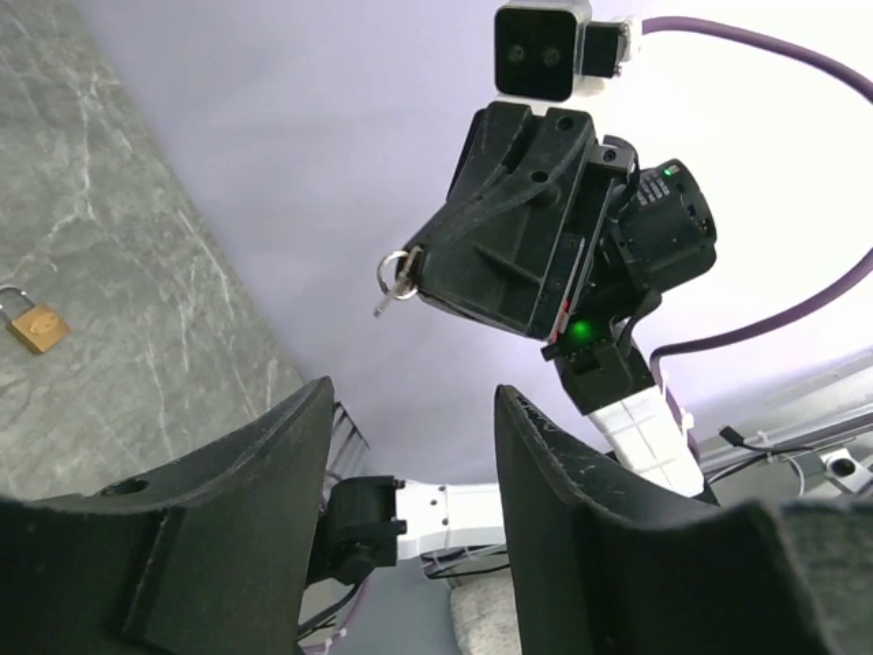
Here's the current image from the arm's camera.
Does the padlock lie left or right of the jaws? left
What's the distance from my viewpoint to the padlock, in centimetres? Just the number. 41.7
